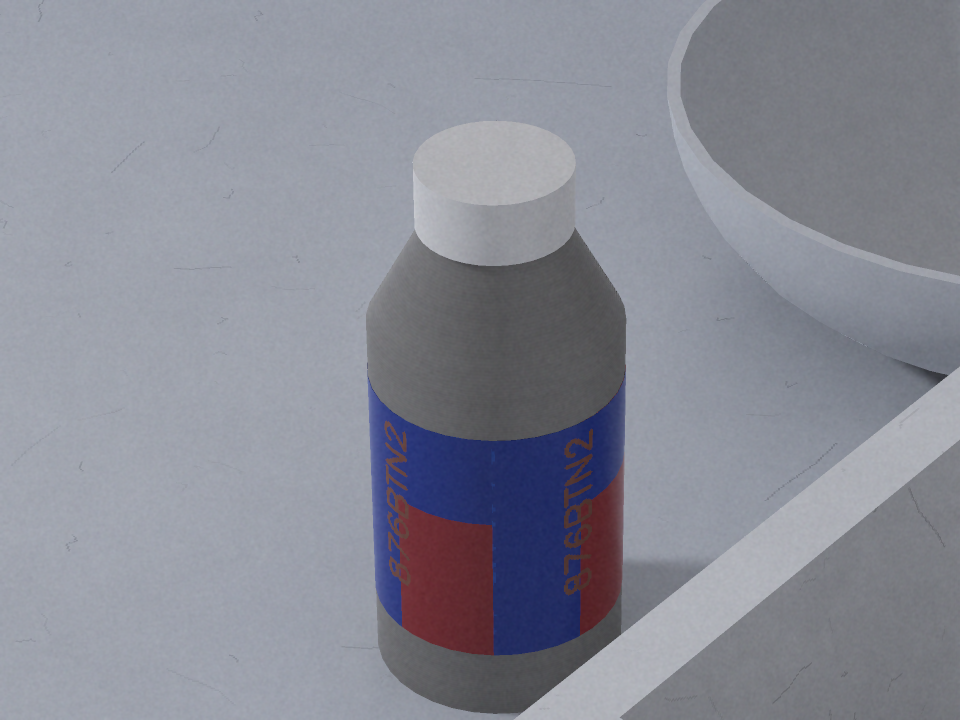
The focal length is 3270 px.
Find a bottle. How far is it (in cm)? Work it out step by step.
Location: (496, 427)
Endpoints: (369, 417), (624, 417)
Span in the image = 624 − 369 = 255 px
Actual span ≈ 4.9 cm
Depth = focal length × actual span ÷ span in the image = 3270 × 4.9 ÷ 255 = 62.8 cm
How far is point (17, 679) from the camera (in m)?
0.655
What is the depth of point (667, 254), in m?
0.781
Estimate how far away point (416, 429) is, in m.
0.611
